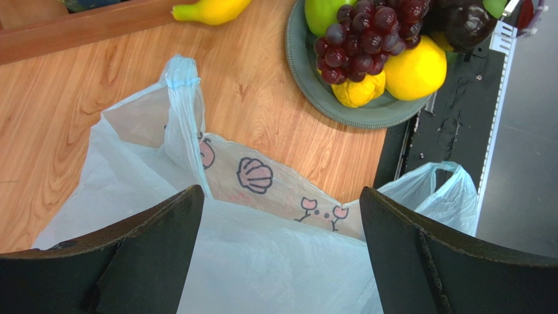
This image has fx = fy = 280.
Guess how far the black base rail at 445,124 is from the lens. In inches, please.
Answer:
15.8 in
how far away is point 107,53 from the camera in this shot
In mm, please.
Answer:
339 mm
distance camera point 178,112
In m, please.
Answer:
0.240 m
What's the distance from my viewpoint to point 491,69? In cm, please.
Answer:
41.7 cm
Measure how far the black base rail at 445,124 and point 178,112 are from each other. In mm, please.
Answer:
359 mm
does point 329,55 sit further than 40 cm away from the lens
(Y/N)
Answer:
N
